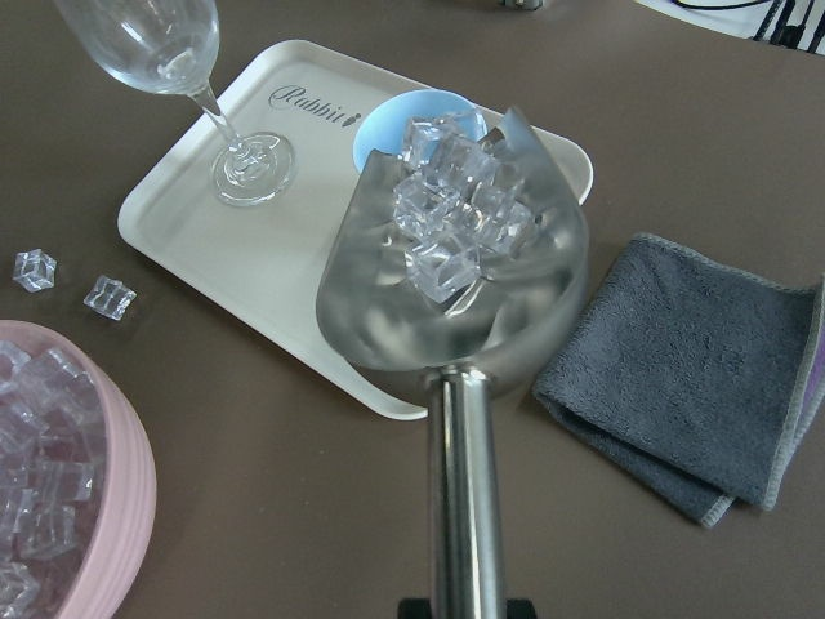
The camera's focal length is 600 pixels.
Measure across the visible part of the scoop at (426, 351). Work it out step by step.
Physical size ≈ 5.6 cm
Endpoints: (319, 324), (530, 377)
Size in the image = sqrt((530 - 319)^2 + (377 - 324)^2) = 218 px
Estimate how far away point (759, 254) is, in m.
0.352
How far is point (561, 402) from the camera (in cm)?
32.2
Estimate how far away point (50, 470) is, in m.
0.336
